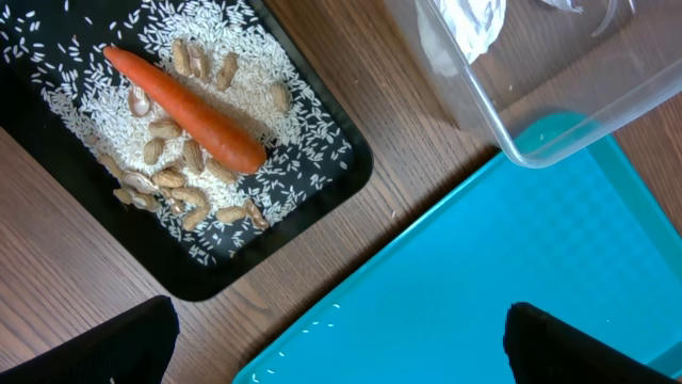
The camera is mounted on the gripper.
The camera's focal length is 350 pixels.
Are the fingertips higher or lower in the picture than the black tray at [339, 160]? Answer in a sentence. In the picture, the fingertips appear lower than the black tray at [339, 160].
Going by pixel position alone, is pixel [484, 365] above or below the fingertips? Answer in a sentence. Pixel [484, 365] appears below the fingertips in the frame.
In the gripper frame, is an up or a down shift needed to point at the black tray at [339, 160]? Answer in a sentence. It's down.
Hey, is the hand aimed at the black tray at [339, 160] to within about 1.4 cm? No
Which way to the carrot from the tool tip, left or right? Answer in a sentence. Pretty sure it's left.
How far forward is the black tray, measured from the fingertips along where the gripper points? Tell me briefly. Estimated 19.3 cm.
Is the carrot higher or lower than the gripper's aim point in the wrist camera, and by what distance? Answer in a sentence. Moving 1.9 cm up aligns it.
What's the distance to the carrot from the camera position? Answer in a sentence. The depth is 24.5 cm.
